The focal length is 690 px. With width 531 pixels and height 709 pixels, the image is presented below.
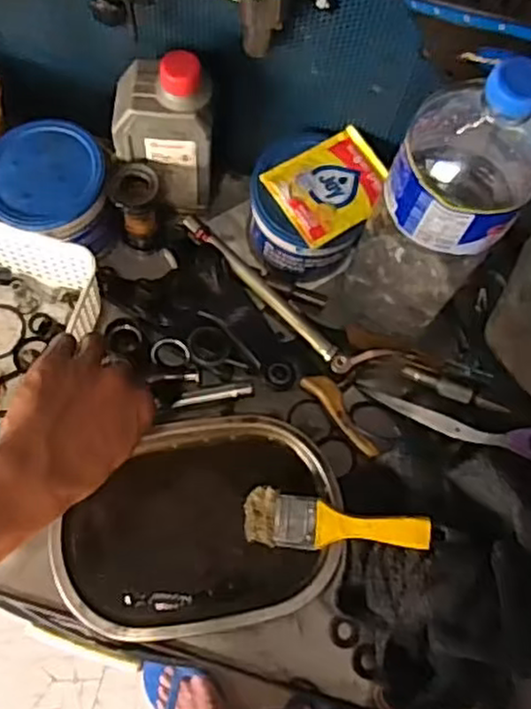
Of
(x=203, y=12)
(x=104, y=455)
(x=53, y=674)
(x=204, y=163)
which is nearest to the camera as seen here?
(x=104, y=455)

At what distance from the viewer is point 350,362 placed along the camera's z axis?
24.00 inches

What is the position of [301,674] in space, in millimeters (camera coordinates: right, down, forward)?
(26, 237, 542)

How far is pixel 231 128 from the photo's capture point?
0.63m

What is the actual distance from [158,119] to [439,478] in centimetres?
35.5

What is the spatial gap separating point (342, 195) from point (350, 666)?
0.36 meters

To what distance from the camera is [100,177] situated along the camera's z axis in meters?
0.56

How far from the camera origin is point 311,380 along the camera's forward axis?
0.61 m

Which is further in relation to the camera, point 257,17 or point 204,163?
point 204,163

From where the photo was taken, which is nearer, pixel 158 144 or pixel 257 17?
pixel 257 17

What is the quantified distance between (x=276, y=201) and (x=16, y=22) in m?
0.27

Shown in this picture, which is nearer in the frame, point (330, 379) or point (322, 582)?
point (322, 582)

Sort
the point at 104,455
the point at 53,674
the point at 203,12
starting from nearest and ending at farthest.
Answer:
the point at 104,455
the point at 203,12
the point at 53,674

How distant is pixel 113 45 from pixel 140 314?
0.23 meters

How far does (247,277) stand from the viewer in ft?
2.02

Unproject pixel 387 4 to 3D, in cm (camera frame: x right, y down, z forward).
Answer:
(8.3, -23.6, 45.7)

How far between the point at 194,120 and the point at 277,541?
1.088 feet

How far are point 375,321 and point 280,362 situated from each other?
0.10 metres

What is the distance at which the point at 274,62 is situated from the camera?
1.790 feet

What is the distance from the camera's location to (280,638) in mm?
549

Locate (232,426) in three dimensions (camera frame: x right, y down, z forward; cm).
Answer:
(-2.8, 5.9, 58.0)

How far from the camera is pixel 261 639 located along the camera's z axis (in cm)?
54.8

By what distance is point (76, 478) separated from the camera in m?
0.43
